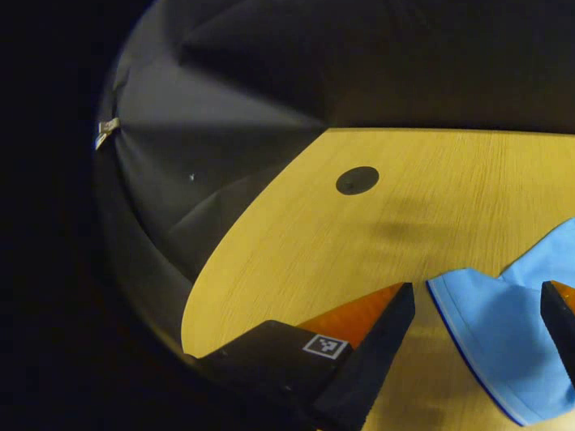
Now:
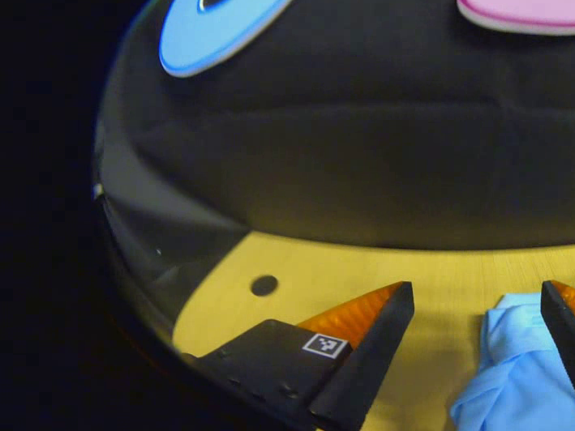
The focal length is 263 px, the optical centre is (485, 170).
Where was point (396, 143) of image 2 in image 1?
out of view
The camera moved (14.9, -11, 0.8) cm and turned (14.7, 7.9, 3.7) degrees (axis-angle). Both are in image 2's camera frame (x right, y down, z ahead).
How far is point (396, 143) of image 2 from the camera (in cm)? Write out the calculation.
Same point in image 1: out of view, so can't triangulate
Estimated depth ≈ 22.0 cm
